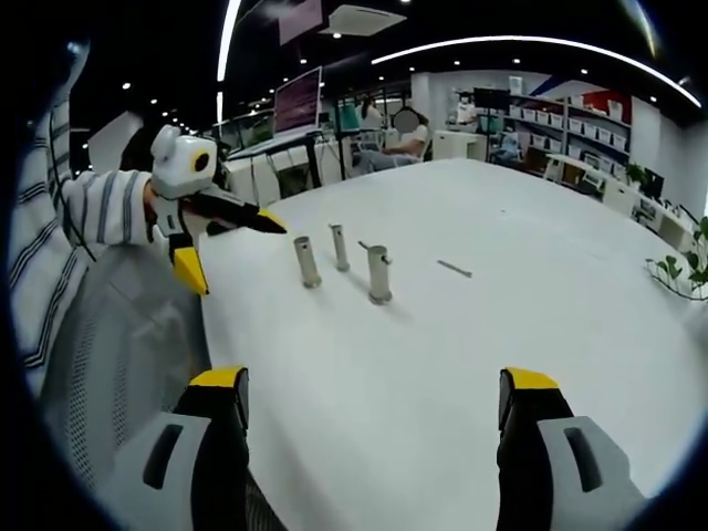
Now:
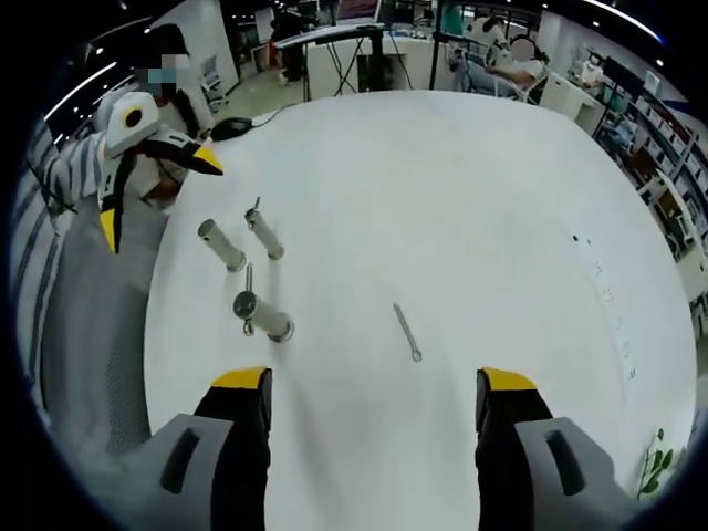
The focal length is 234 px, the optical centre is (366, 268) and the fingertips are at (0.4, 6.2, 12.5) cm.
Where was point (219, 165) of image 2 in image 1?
[279, 222]
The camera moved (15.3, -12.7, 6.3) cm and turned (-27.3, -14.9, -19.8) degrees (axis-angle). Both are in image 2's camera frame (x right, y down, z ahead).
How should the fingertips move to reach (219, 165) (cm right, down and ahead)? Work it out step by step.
In image 1: (279, 222)
Lens distortion: too large to triangulate
Depth by eye ~ 20.8 cm
Right of the camera ~ -16.6 cm
Down from the camera ~ -11.6 cm
Offset = (right, down, depth) - fingertips = (-16.6, -11.6, 20.8) - (0.4, 6.2, 12.5) = (-17.0, -17.8, 8.3) cm
Between the fingers? no
